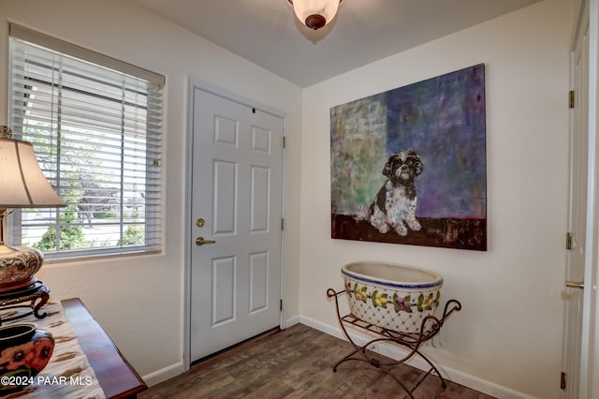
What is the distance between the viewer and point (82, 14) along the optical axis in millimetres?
1510

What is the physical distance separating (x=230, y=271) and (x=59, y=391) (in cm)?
158

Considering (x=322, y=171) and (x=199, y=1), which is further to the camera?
(x=322, y=171)

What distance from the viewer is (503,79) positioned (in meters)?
1.73

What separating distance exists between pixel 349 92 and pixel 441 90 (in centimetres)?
81

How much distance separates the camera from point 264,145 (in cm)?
248

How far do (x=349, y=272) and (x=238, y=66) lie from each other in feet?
6.11

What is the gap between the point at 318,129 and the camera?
8.91 ft

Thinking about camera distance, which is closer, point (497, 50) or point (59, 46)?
point (59, 46)

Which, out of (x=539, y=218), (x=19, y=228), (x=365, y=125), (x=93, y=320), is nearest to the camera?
(x=93, y=320)

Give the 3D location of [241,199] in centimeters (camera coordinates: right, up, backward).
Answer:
(-49, 0, -231)

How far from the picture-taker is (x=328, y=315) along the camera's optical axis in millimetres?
2570

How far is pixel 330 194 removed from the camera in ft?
8.47

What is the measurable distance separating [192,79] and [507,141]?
215cm

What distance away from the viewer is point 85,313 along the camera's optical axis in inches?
45.4

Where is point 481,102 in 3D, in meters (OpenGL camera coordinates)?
(1.19, 0.63, -1.78)

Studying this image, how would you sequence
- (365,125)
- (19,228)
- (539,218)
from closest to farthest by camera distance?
1. (19,228)
2. (539,218)
3. (365,125)

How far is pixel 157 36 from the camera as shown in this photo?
5.88 ft

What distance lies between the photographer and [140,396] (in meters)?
1.65

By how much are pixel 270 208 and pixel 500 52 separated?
2031 mm

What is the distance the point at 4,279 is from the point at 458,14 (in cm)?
257

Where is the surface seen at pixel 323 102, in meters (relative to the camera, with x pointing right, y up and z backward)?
(0.24, 0.96, -2.69)

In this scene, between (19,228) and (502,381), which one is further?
(502,381)
